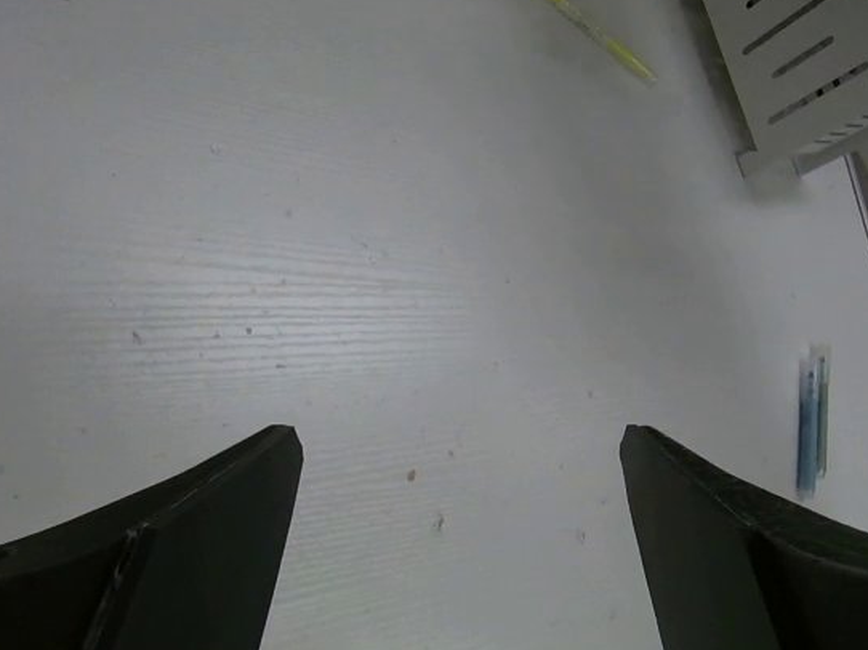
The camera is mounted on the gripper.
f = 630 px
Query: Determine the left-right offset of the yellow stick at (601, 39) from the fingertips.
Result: Right by 9.5cm.
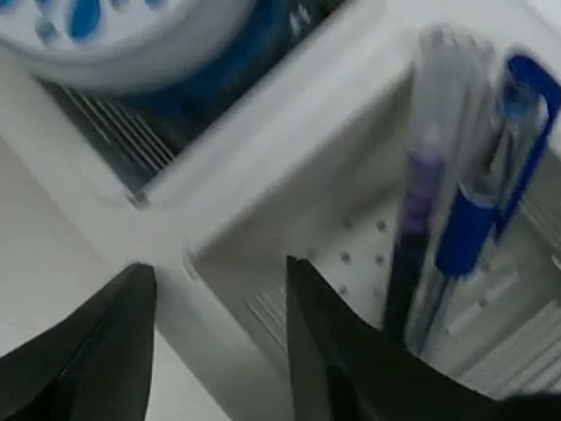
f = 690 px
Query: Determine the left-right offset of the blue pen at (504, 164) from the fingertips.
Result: Right by 5.8cm.
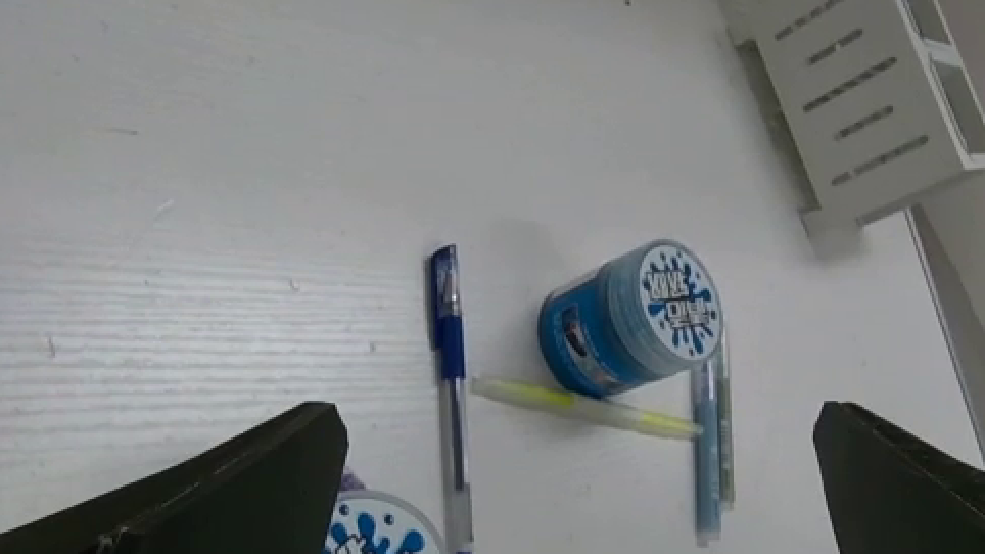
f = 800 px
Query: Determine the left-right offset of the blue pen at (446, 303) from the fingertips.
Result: Left by 6.8cm.
